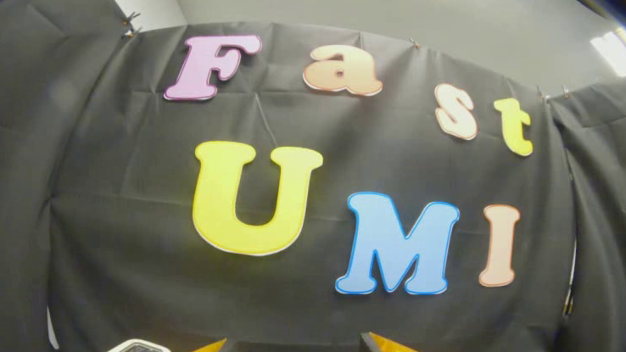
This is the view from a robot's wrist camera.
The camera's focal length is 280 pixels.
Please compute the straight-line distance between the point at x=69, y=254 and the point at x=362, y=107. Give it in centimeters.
Roughly 106.4 centimeters in a straight line.
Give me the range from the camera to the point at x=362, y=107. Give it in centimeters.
Approximately 78.5 centimeters.
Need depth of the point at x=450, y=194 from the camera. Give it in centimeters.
It's 73.9 centimeters away.
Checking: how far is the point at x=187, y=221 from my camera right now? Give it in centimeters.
The point at x=187, y=221 sits about 65.9 centimeters away.
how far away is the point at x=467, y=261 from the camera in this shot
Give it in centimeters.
The camera is 68.9 centimeters from the point at x=467, y=261.
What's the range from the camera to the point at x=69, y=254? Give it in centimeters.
Estimated at 56.4 centimeters.
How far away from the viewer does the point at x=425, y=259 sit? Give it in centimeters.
68.7 centimeters from the camera.
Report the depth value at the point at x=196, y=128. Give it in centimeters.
72.8 centimeters from the camera.
